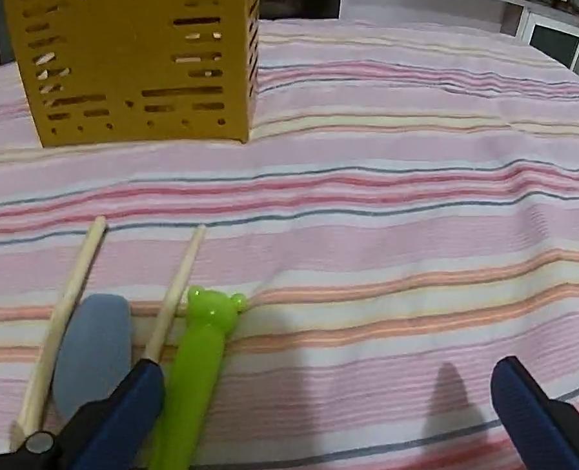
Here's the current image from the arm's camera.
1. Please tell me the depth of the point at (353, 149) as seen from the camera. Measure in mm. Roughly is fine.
219 mm
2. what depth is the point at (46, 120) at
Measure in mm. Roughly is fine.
222 mm
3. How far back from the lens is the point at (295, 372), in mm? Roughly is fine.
130 mm
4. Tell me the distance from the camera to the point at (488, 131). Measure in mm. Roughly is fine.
239 mm
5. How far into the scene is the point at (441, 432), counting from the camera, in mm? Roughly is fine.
112 mm
